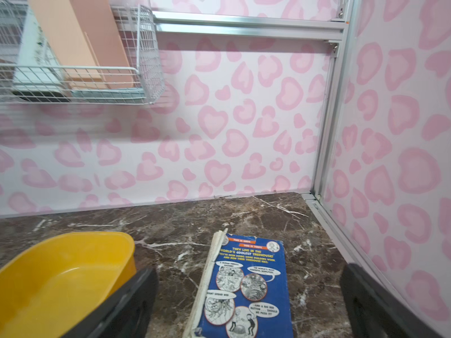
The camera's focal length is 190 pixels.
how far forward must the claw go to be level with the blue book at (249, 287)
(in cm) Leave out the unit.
11.0

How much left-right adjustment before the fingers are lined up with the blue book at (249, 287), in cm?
0.5 to the right

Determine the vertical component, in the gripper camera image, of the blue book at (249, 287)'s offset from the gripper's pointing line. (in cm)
17.4 down

